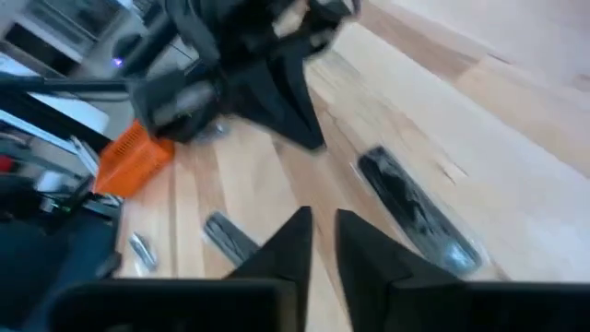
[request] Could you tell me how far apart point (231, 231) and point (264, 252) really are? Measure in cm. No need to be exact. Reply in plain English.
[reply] The direct distance between point (231, 231) and point (264, 252) works out to 28 centimetres.
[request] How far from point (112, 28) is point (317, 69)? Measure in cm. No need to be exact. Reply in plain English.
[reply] Between point (317, 69) and point (112, 28), the distance is 523 centimetres.
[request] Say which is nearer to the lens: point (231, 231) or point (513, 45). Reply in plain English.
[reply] Between point (231, 231) and point (513, 45), the one that comes first in depth is point (513, 45).
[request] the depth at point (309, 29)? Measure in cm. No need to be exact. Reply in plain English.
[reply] Measured from the camera, point (309, 29) is 24 centimetres away.
